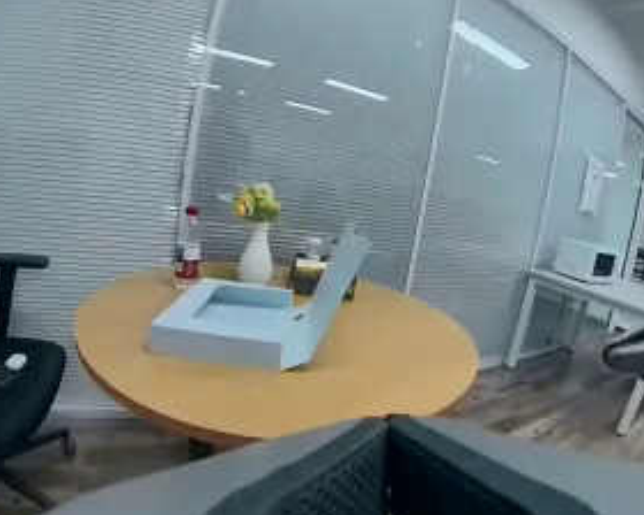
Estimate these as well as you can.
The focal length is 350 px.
When you look at this picture and think about how far things are from the camera, which would you say is nearer, the spot at x=120, y=424 or the spot at x=405, y=270? Answer in a sentence.
Answer: Looking at the spot at x=120, y=424 and the spot at x=405, y=270, the camera sits closer to the spot at x=120, y=424.
Depth estimate for the spot at x=449, y=380, please. Answer in a sentence.
Answer: The spot at x=449, y=380 sits 0.64 metres from the camera.
Need depth of the spot at x=426, y=24 from the camera. Answer in a sentence.
Answer: The depth at the spot at x=426, y=24 is 1.41 metres.
what is distance between the spot at x=90, y=263 and the spot at x=120, y=424
Answer in a sentence.
Answer: The 3D distance between the spot at x=90, y=263 and the spot at x=120, y=424 comes to 0.69 metres.
For this image, determine the depth of the spot at x=394, y=325. Answer in a sentence.
Answer: The spot at x=394, y=325 lies at roughly 0.91 metres from the camera.
Where along the depth axis is the spot at x=90, y=263, counting from the camera? Answer in a sentence.
Answer: The distance from the camera to the spot at x=90, y=263 is 1.20 metres.
